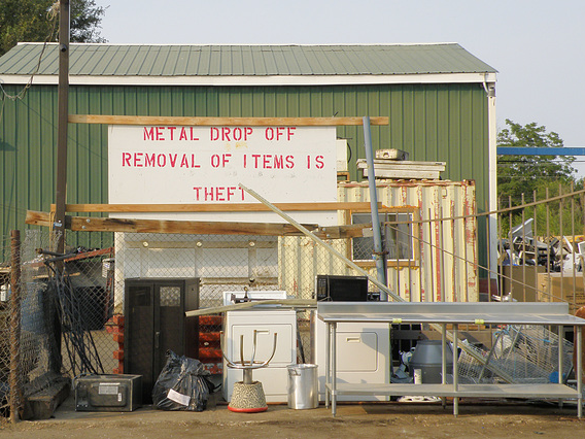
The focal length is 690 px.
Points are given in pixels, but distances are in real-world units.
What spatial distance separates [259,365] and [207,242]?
112 inches

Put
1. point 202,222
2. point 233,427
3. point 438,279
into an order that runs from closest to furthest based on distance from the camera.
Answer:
1. point 233,427
2. point 202,222
3. point 438,279

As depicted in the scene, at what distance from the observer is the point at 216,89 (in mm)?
16098

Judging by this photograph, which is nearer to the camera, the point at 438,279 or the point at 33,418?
the point at 33,418

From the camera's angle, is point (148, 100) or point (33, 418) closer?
point (33, 418)

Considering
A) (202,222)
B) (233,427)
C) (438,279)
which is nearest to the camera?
(233,427)

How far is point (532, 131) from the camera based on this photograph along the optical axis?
150ft

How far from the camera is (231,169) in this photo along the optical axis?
945cm

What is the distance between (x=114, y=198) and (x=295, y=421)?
4082 millimetres

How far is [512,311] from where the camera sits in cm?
732

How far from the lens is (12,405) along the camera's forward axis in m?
6.92

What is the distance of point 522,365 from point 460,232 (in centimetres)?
652

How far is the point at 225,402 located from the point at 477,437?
2.92m

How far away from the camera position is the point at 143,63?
16929 millimetres

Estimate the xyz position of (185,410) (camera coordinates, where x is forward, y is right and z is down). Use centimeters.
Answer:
(746, -115, 206)

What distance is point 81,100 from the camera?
15783 millimetres

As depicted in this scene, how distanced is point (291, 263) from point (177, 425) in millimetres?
7147

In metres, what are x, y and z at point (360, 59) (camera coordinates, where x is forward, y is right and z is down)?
(17.85, 1.77, -4.14)

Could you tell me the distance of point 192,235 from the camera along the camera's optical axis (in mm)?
9884

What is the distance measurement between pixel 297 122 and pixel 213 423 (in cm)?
432

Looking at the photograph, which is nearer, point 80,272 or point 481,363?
point 481,363

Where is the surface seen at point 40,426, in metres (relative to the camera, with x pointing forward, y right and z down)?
(6.84, -2.50, 2.05)

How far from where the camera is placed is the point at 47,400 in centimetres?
716
